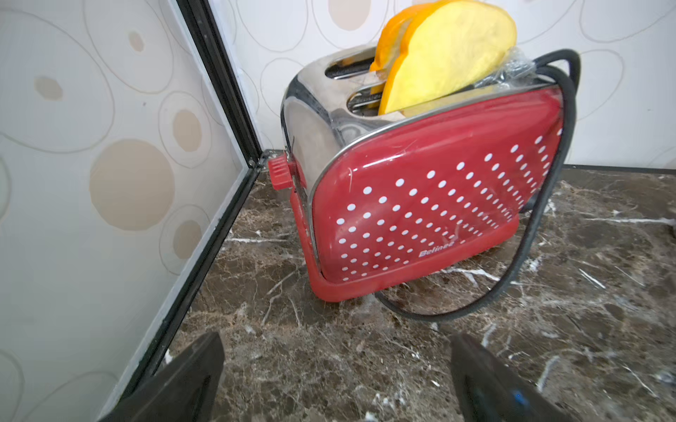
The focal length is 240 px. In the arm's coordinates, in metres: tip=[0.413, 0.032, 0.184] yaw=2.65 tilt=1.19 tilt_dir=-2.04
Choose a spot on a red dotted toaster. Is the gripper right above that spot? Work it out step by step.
Red dotted toaster: at (412, 185)
Going straight down, the gripper lands at: (348, 396)
Gap right in the picture ≈ 0.054 m
Gap up in the picture ≈ 0.100 m
Picture right, in the arm's axes = (cos(yaw), sin(yaw)) = (cos(2.65), sin(2.65)) = (-0.882, 0.472)
Picture up, in the arm's axes = (-sin(yaw), cos(yaw)) = (-0.472, -0.882)
Move = gap right × picture right + gap up × picture up = 0.054 × (-0.882, 0.472) + 0.100 × (-0.472, -0.882) = (-0.095, -0.063) m
New position = tip + move = (0.413, 0.032) + (-0.095, -0.063) = (0.318, -0.031) m
Length of the move = √((-0.095)² + (-0.063)²) = 0.114 m
Lined up (within 0.02 m)? 0.114 ≥ 0.02, so no
